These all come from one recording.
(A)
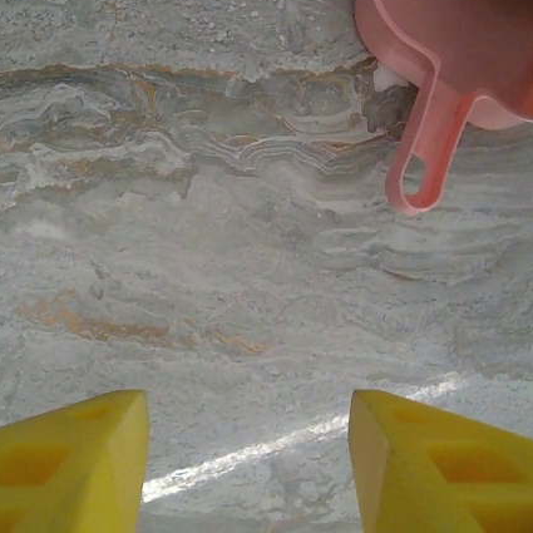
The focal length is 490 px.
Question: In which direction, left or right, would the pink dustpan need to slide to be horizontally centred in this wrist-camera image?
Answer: left

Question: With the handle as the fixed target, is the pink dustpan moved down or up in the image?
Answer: down

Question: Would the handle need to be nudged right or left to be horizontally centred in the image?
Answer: left

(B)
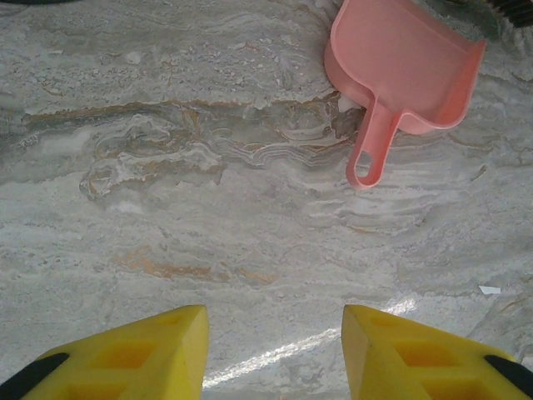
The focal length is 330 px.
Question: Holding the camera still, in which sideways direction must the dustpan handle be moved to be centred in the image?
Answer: left

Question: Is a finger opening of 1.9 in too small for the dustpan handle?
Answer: no

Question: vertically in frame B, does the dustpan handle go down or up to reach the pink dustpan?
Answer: up

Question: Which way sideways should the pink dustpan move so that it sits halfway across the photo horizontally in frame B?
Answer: left

